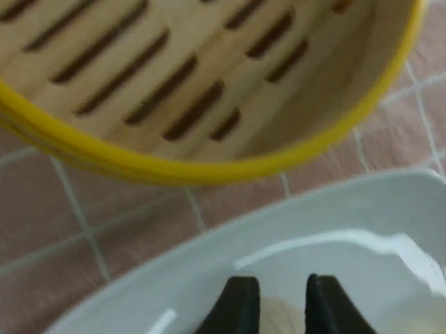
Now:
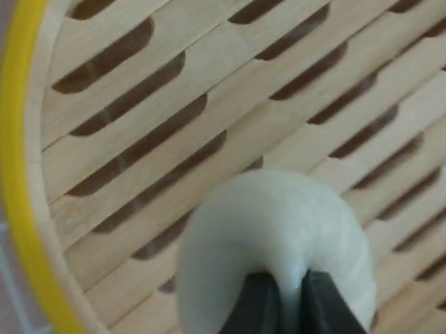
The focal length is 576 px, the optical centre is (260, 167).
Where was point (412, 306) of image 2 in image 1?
[220, 46]
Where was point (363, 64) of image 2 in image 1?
out of view
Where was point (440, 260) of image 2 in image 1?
[241, 14]
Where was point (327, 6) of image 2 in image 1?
out of view
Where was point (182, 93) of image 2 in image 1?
out of view
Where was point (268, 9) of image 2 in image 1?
out of view
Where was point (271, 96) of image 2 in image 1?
out of view
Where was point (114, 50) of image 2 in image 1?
out of view
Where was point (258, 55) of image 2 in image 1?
out of view
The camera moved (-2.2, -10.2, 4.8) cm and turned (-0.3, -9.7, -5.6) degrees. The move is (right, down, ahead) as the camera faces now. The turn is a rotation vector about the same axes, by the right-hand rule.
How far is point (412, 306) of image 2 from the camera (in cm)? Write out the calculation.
Match in image 1: (220, 46)
Lens distortion: small
Without the rotation = (220, 46) rotated by (0.3, 9.7, 5.6) degrees = (330, 44)
Shift in y = 44 - 306 = -262 px
Pixels from centre = 44 - 167 = -123 px
Depth = (focal length × move down - pixels from centre × move ahead) / shift = (576 × (-10.2) - (-123) × 4.8) / (-262) = (-5875.2 - (-590.4)) / (-262) = -5284.8 / (-262) = 20.2 cm
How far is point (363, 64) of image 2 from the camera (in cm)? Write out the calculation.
Match in image 1: out of view, so can't triangulate
Estimated depth ≈ 18.9 cm
